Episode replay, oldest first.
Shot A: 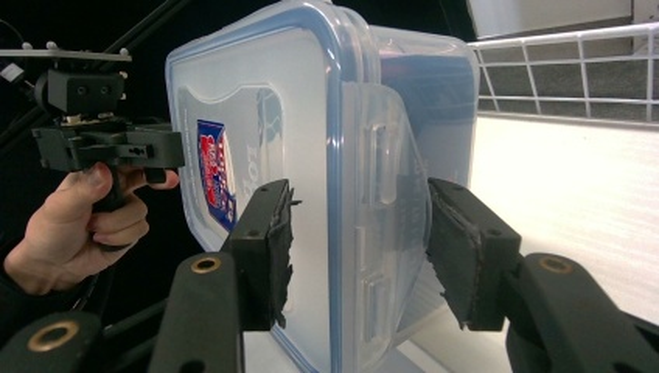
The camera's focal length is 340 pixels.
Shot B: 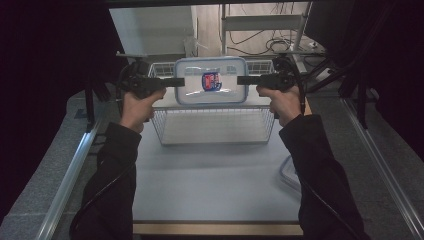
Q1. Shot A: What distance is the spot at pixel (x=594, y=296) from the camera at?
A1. 2.3 in

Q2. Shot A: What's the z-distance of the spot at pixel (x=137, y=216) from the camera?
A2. 11.1 in

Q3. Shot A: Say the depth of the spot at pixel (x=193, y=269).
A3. 2.6 in

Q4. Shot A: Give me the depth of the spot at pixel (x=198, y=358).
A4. 1.8 in

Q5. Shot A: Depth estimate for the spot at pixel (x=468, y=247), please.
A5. 3.1 in

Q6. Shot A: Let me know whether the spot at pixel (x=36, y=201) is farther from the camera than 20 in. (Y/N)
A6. Y

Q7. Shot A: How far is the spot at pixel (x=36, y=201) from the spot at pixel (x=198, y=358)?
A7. 48.4 in

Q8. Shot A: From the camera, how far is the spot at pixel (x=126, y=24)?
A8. 37.3 in

